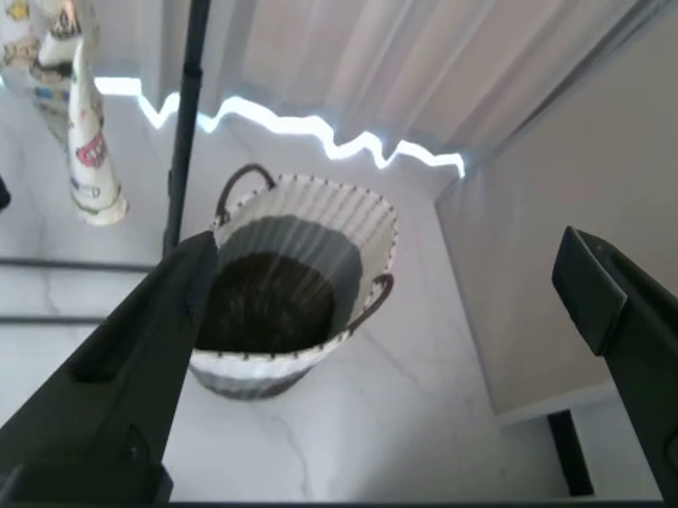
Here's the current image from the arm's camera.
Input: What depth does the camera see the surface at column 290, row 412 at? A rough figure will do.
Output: The range from the camera to the surface at column 290, row 412 is 1.2 metres.
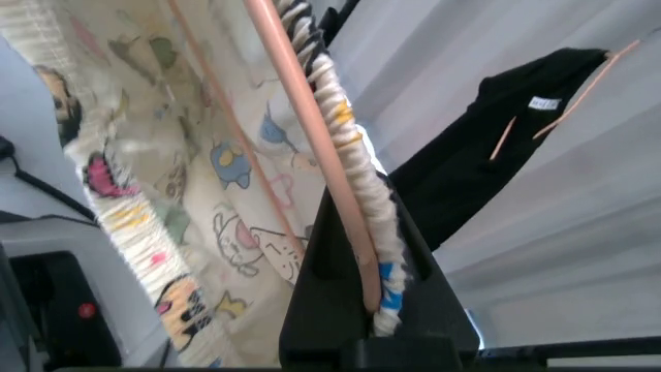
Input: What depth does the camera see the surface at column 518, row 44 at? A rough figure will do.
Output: The range from the camera to the surface at column 518, row 44 is 1.0 metres.
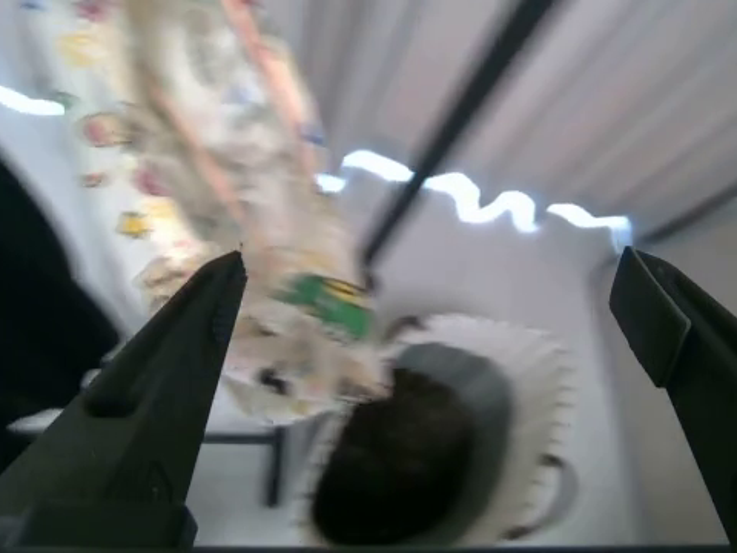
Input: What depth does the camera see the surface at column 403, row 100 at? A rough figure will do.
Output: The range from the camera to the surface at column 403, row 100 is 1.2 metres.
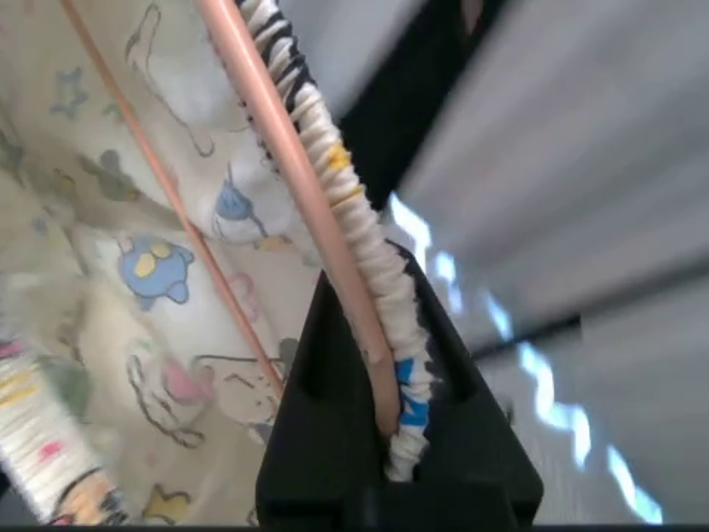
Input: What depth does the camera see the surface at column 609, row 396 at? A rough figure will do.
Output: The range from the camera to the surface at column 609, row 396 is 1.4 metres.
